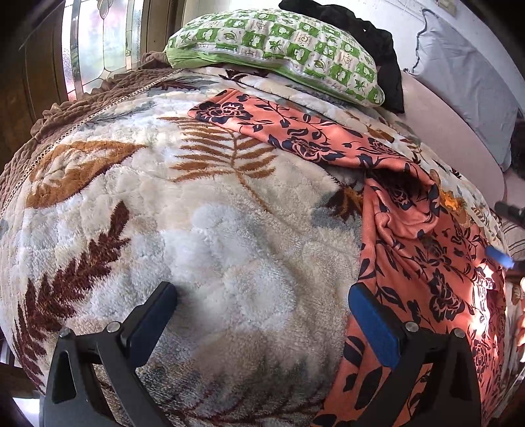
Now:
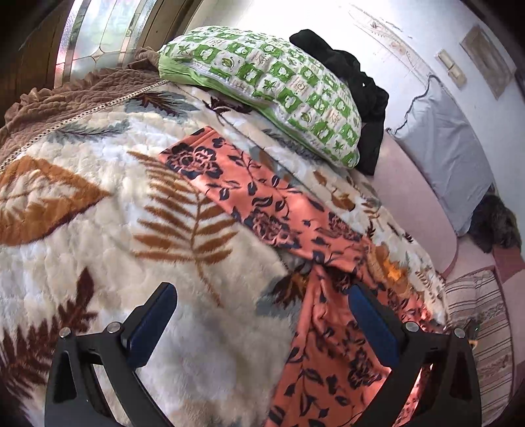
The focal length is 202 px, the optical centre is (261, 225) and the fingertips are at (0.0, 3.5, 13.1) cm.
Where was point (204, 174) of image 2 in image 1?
[235, 117]
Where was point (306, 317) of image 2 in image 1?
[370, 228]
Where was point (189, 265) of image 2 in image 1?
[229, 176]
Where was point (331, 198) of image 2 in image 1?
[368, 130]
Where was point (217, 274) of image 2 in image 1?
[261, 185]
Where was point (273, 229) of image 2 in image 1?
[314, 150]
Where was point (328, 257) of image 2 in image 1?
[375, 159]
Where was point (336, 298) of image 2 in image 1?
[398, 210]
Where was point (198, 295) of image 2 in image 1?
[240, 198]
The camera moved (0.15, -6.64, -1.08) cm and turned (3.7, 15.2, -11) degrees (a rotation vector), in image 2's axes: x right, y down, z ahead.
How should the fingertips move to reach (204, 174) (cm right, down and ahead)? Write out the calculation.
Match in image 1: (235, 117)
Lens distortion: too large to triangulate
Depth ≈ 22.7 cm
Right of the camera ≈ -6.7 cm
Down from the camera ≈ -6.0 cm
From the fingertips = (right, down, depth) - fingertips = (-6.7, -6.0, 22.7) - (0.0, 3.5, 13.1) = (-6.7, -9.5, 9.6) cm
Between the fingers? no
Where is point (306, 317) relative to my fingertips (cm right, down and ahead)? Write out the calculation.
Match in image 1: (370, 228)
Lens distortion: too large to triangulate
Depth ≈ 18.2 cm
Right of the camera ≈ 4.5 cm
Down from the camera ≈ 9.2 cm
From the fingertips = (right, down, depth) - fingertips = (4.5, 9.2, 18.2) - (0.0, 3.5, 13.1) = (4.5, 5.7, 5.1) cm
Between the fingers? no
